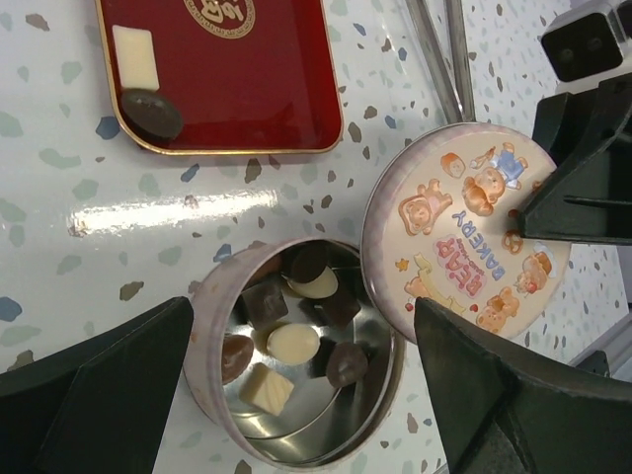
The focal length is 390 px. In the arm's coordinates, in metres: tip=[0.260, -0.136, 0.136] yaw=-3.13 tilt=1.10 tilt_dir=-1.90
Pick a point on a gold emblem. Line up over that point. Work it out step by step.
Gold emblem: at (227, 19)
Spot straight below the gripper: (240, 303)
Gap right in the image ≈ 0.005 m (measured in the arm's xy plane; from this camera angle, the point appears left of the landing spot)
Gap up in the image ≈ 0.206 m
Image right, in the arm's axes = (cos(yaw), sin(yaw)) = (cos(-3.13), sin(-3.13)) = (-1.000, -0.012)
Image up, in the arm's axes = (-sin(yaw), cos(yaw)) = (0.012, -1.000)
Move = gap right × image right + gap up × image up = 0.005 × (-1.000, -0.012) + 0.206 × (0.012, -1.000) = (-0.003, -0.206) m
New position = tip + move = (0.260, -0.136) + (-0.003, -0.206) = (0.257, -0.342) m
Length of the move = √((-0.003)² + (-0.206)²) = 0.206 m
Lined up to begin with (within 0.02 m)? 0.206 ≥ 0.02, so no
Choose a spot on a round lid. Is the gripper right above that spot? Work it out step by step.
Round lid: at (441, 241)
Spot straight below the gripper: (240, 303)
Gap right in the image ≈ 0.088 m
Gap up in the image ≈ 0.032 m
Image right, in the arm's axes = (cos(yaw), sin(yaw)) = (cos(-3.13), sin(-3.13)) = (-1.000, -0.012)
Image up, in the arm's axes = (-sin(yaw), cos(yaw)) = (0.012, -1.000)
Move = gap right × image right + gap up × image up = 0.088 × (-1.000, -0.012) + 0.032 × (0.012, -1.000) = (-0.088, -0.033) m
New position = tip + move = (0.260, -0.136) + (-0.088, -0.033) = (0.172, -0.169) m
Length of the move = √((-0.088)² + (-0.033)²) = 0.094 m
Lined up (within 0.02 m)? 0.094 ≥ 0.02, so no
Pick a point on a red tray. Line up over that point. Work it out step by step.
Red tray: at (249, 83)
Spot straight below the gripper: (240, 303)
Gap right in the image ≈ 0.025 m
Gap up in the image ≈ 0.162 m
Image right, in the arm's axes = (cos(yaw), sin(yaw)) = (cos(-3.13), sin(-3.13)) = (-1.000, -0.012)
Image up, in the arm's axes = (-sin(yaw), cos(yaw)) = (0.012, -1.000)
Move = gap right × image right + gap up × image up = 0.025 × (-1.000, -0.012) + 0.162 × (0.012, -1.000) = (-0.023, -0.162) m
New position = tip + move = (0.260, -0.136) + (-0.023, -0.162) = (0.237, -0.298) m
Length of the move = √((-0.023)² + (-0.162)²) = 0.164 m
Lined up to begin with (within 0.02 m)? 0.164 ≥ 0.02, so no
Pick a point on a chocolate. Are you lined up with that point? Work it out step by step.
Chocolate: at (348, 364)
Spot straight below the gripper: (240, 303)
Gap right in the image ≈ 0.100 m
Gap up in the image ≈ -0.045 m
Image right, in the arm's axes = (cos(yaw), sin(yaw)) = (cos(-3.13), sin(-3.13)) = (-1.000, -0.012)
Image up, in the arm's axes = (-sin(yaw), cos(yaw)) = (0.012, -1.000)
Move = gap right × image right + gap up × image up = 0.100 × (-1.000, -0.012) + (-0.045) × (0.012, -1.000) = (-0.101, 0.044) m
New position = tip + move = (0.260, -0.136) + (-0.101, 0.044) = (0.159, -0.092) m
Length of the move = √((-0.101)² + 0.044²) = 0.110 m
Lined up (within 0.02 m)? 0.110 ≥ 0.02, so no
